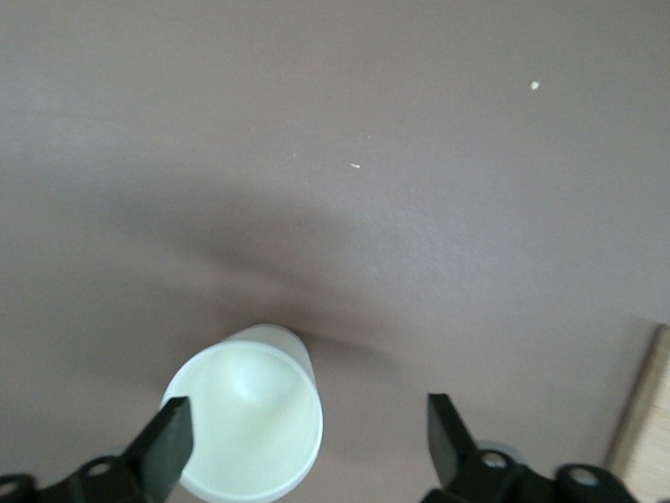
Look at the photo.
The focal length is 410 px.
The spot at (536, 415) sits 27 cm from the camera.
The segment joining the spot at (108, 72) and the spot at (483, 100) has a length of 24 cm.
Looking through the camera, the spot at (561, 428) is about 28 cm away.
The spot at (561, 428) and the spot at (368, 330) sit about 15 cm from each other.
Relative to the camera, the spot at (282, 328) sits at a depth of 27 cm.
In camera coordinates, the spot at (368, 330) has a depth of 27 cm.
